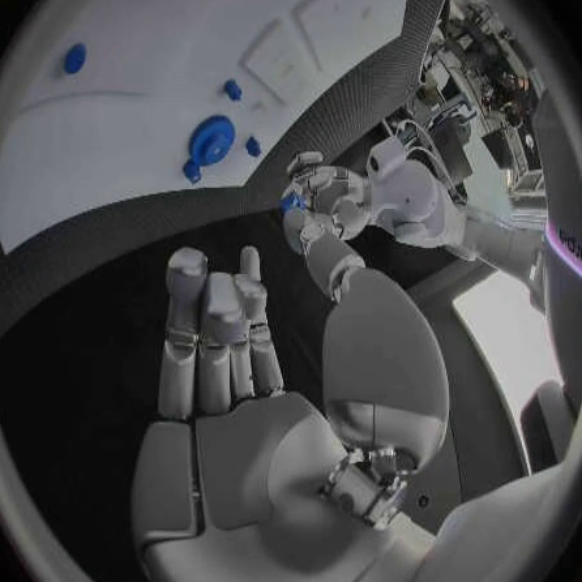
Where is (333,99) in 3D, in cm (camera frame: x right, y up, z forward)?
(8.3, 28.8, 25.3)

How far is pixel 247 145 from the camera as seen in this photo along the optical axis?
0.228 meters

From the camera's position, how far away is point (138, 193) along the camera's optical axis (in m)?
0.149

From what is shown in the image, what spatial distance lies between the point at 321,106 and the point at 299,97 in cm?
8.2

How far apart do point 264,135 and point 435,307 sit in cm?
274.1

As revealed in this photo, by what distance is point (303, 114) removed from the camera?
252 millimetres

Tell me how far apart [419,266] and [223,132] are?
10.527 ft

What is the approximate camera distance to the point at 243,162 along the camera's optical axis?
270 millimetres

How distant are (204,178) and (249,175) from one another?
0.387 feet

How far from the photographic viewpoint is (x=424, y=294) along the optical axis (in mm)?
2330

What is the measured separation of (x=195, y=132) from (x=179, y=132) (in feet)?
0.063

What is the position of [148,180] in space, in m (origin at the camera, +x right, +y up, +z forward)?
(-0.164, 0.104, 0.147)

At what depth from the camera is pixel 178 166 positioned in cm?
16.9

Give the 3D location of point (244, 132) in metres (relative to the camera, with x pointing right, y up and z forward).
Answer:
(-0.064, 0.180, 0.205)

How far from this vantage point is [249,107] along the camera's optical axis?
0.557 ft

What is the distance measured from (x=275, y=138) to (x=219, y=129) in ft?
0.482

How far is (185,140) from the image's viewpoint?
146mm

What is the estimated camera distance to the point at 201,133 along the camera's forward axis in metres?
0.144
